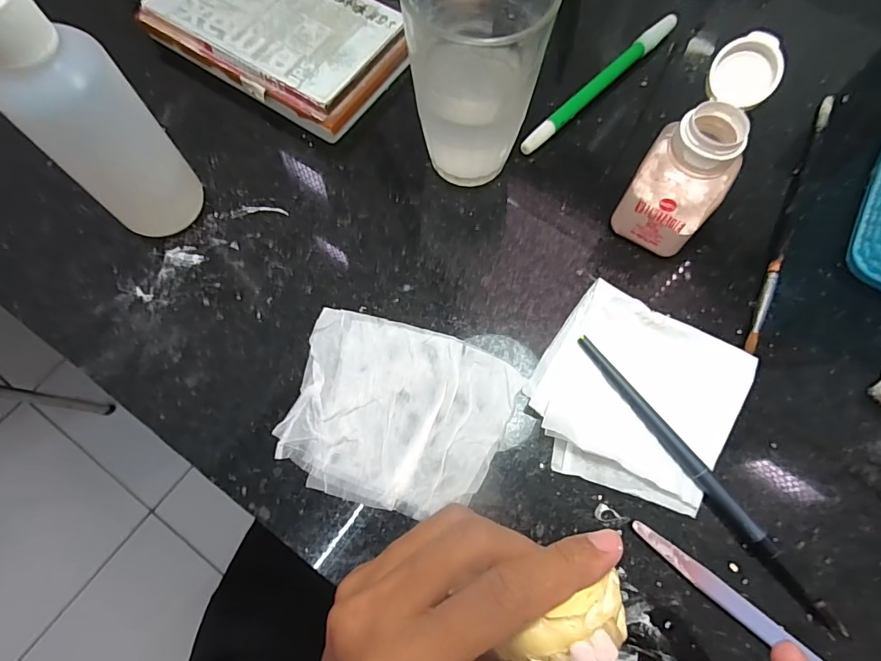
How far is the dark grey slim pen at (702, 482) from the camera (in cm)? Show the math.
Edges: (579, 337), (835, 636)
Real span across the line of sight: about 18.5 cm
Span in the image = sqrt((835 - 579)^2 + (636 - 337)^2) = 394 px
Focal length: about 460 px
Distance = focal length * real span / span in the image = 460 * 18.5 / 394 = 21.6 cm
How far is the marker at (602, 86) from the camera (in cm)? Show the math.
Edges: (521, 154), (677, 16)
Real span across the line of sight: about 13.0 cm
Span in the image = sqrt((677 - 521)^2 + (154 - 16)^2) = 208 px
Distance = focal length * real span / span in the image = 460 * 13.0 / 208 = 28.8 cm
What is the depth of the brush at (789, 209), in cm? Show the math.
Edges: (828, 95), (746, 351)
Real span across the line of sight: about 15.3 cm
Span in the image = sqrt((828 - 746)^2 + (351 - 95)^2) = 269 px
Distance = focal length * real span / span in the image = 460 * 15.3 / 269 = 26.2 cm
